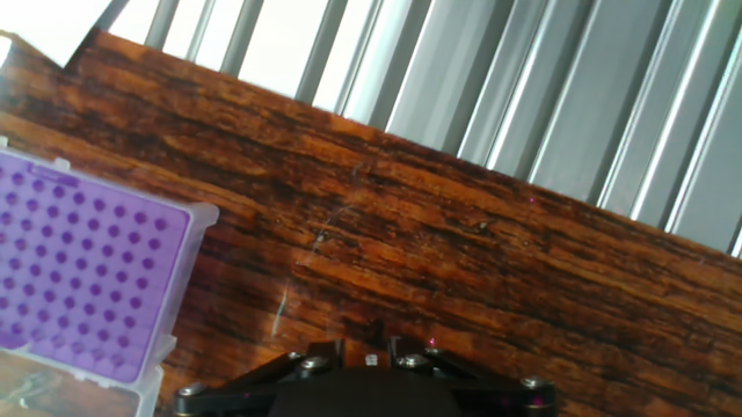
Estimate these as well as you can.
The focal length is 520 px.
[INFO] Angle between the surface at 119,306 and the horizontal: 1 degree
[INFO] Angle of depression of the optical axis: 87 degrees
